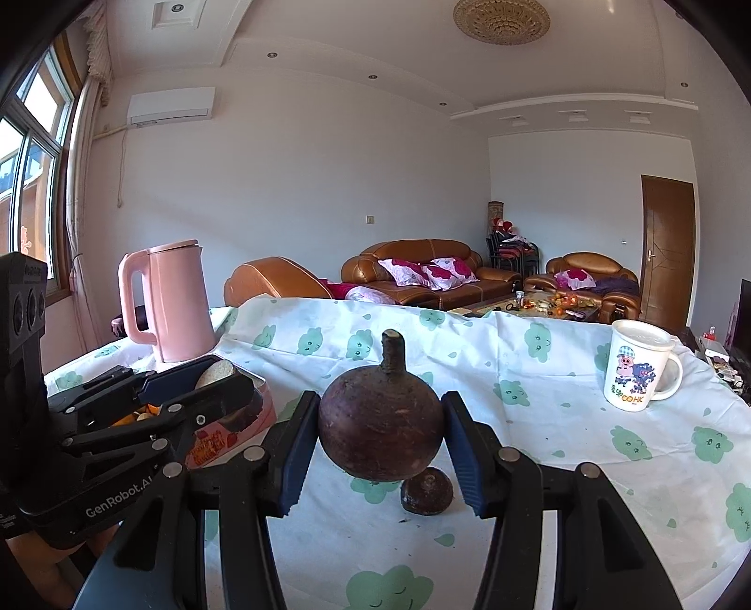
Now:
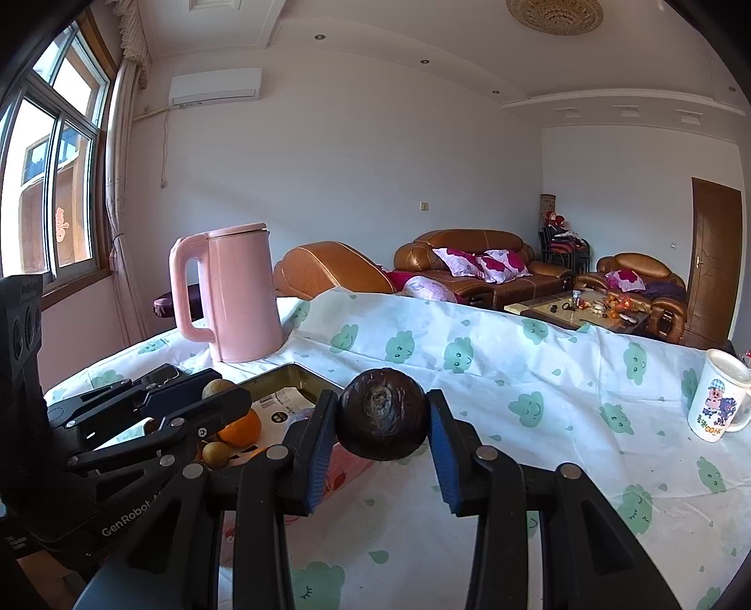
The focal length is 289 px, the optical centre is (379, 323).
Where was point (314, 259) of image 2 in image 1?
[258, 274]
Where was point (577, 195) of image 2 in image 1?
[525, 201]
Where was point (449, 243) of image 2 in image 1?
[394, 254]
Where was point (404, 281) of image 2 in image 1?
[345, 292]
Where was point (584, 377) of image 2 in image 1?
[480, 358]
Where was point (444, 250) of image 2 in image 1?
[389, 261]
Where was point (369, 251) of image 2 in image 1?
[312, 266]
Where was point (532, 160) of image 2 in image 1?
[479, 169]
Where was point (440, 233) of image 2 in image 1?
[386, 245]
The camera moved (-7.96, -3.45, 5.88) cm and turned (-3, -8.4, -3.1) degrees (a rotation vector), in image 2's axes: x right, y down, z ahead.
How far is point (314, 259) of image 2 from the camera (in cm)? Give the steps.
Match in image 1: (258, 274)
Lens distortion: too large to triangulate
Depth ≈ 144.2 cm
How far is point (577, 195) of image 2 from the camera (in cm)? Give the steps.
Match in image 1: (525, 201)
Lens distortion: too large to triangulate
Depth ≈ 329.9 cm
